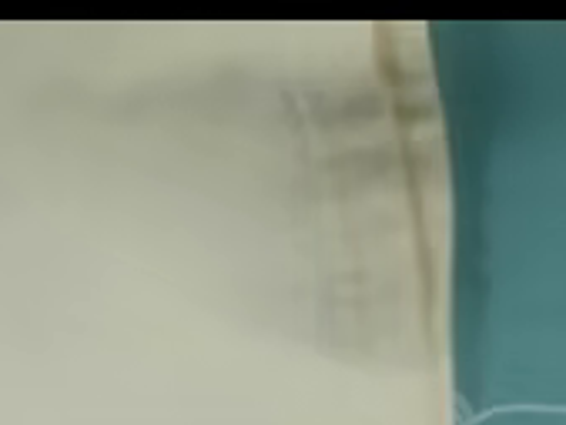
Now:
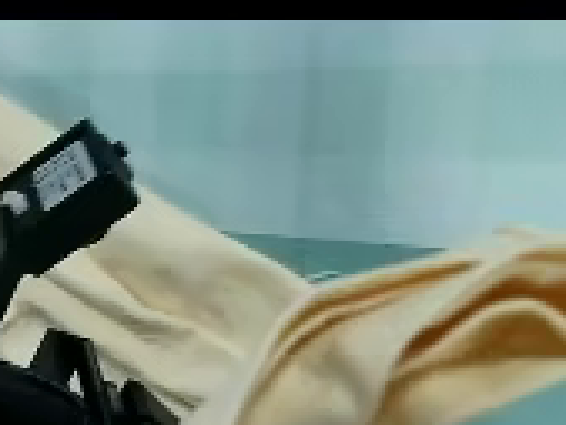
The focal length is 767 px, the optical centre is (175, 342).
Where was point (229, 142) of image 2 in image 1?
out of view
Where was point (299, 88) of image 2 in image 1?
out of view
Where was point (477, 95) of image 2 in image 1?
out of view
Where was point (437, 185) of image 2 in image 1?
out of view
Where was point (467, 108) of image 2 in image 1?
out of view
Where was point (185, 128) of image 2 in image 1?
out of view
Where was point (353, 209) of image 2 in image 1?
out of view
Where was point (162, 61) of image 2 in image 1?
out of view
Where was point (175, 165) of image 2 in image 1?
out of view
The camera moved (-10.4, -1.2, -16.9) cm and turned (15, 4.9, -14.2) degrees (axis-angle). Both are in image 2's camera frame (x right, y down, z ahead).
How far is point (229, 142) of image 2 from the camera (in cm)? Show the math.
Same point in image 1: out of view, so can't triangulate
Estimated depth ≈ 39.1 cm
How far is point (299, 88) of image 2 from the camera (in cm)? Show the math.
Same point in image 1: out of view, so can't triangulate
Estimated depth ≈ 37.2 cm
